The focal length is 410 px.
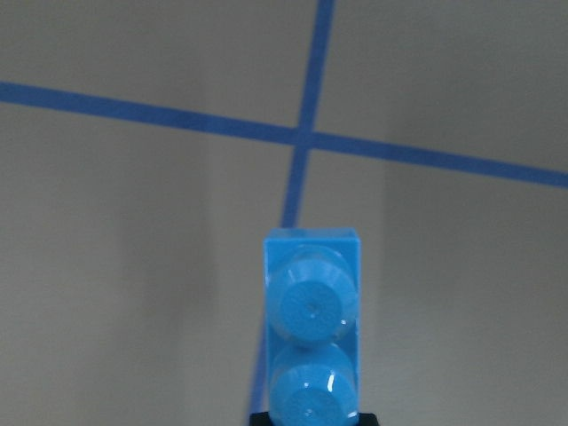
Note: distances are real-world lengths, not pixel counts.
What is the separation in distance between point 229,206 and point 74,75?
0.343 feet

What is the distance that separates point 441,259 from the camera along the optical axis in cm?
26.5

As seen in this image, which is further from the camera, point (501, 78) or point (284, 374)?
point (501, 78)

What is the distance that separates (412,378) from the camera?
27.3cm

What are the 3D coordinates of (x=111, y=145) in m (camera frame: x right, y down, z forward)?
(-0.093, -0.037, 0.222)

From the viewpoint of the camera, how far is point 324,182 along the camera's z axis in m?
0.244

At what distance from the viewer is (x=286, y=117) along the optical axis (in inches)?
9.21

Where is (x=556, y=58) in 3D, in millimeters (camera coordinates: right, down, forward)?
(168, -97, 254)

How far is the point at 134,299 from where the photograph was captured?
0.769 ft

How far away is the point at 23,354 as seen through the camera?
0.229 metres

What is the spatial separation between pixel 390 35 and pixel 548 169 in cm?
13.8

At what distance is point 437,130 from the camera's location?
25.2 centimetres

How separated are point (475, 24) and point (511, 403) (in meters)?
0.255

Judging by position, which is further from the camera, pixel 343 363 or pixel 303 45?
pixel 303 45

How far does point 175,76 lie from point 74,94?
0.053m

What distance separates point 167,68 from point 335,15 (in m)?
0.097

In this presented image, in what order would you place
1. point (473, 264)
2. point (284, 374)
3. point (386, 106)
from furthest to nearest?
point (473, 264)
point (386, 106)
point (284, 374)

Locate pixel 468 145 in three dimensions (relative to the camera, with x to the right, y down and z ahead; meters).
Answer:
(0.114, -0.044, 0.257)

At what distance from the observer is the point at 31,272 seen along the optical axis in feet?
0.734

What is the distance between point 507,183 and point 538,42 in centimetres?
8.9

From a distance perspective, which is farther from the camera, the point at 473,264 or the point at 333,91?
the point at 473,264

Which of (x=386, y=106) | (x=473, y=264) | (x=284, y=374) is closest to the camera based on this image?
(x=284, y=374)

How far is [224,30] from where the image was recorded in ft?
0.723
